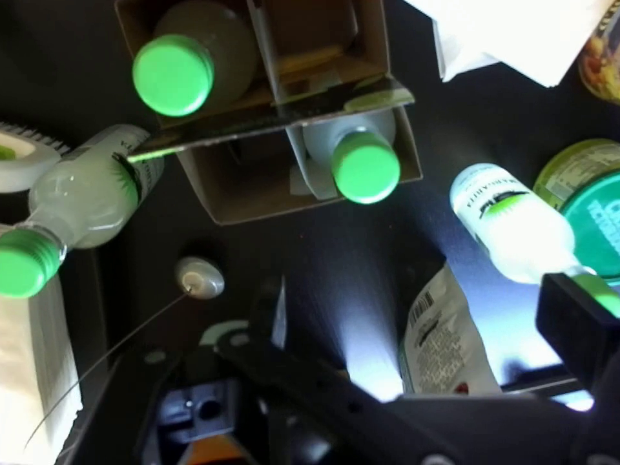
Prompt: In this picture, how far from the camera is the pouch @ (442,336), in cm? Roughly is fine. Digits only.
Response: 34

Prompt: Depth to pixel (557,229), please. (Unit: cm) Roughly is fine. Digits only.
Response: 26

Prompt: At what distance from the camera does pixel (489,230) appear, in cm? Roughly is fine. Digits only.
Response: 29

